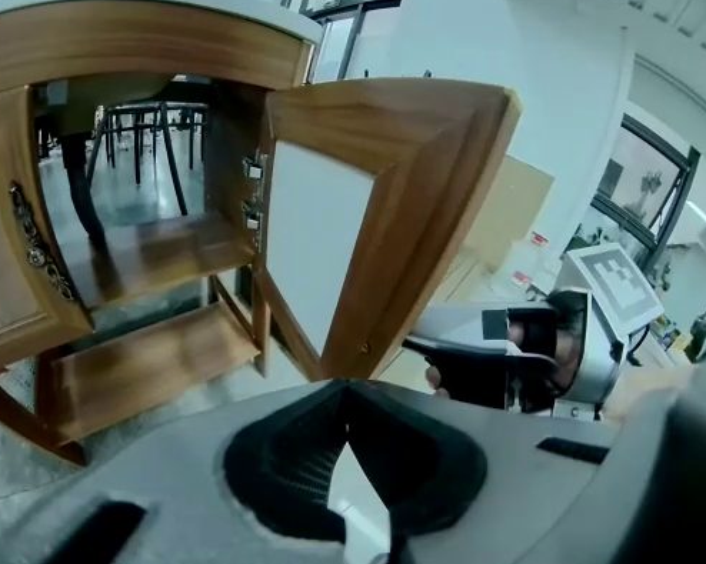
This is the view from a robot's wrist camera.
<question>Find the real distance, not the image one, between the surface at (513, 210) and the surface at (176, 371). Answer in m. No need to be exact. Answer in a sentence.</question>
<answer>It's about 2.3 metres.</answer>
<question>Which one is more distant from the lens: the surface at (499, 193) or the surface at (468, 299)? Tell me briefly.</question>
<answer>Looks like the surface at (499, 193).</answer>
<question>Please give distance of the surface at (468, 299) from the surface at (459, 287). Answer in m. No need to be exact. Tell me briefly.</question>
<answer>Approximately 0.1 metres.</answer>
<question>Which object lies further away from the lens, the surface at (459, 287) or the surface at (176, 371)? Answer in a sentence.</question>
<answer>I'd go with the surface at (459, 287).</answer>
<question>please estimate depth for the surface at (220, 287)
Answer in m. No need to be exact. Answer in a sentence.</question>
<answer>The surface at (220, 287) sits about 0.6 metres away.</answer>
